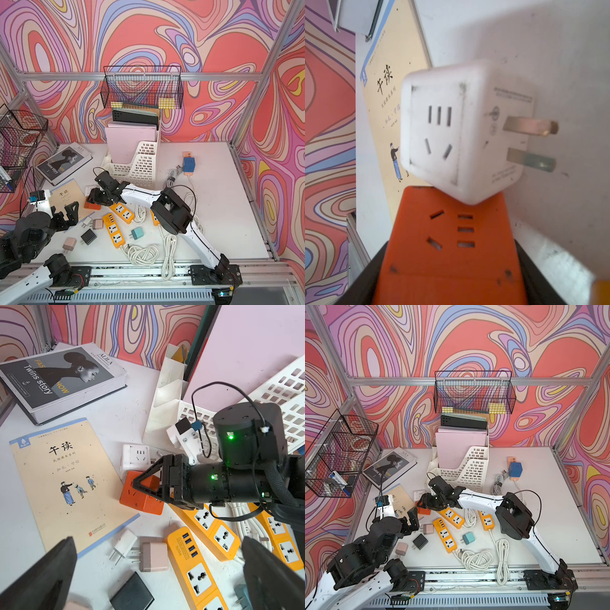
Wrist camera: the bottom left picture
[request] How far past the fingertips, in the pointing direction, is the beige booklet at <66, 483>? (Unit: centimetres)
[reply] About 22.2 cm
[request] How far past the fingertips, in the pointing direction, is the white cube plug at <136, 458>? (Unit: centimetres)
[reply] About 24.9 cm
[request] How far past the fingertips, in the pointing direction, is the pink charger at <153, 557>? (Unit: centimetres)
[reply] About 13.0 cm
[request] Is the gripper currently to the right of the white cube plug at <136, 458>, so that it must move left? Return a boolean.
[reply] True
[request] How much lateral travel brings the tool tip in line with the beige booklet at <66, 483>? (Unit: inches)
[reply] Left by 7.0 in
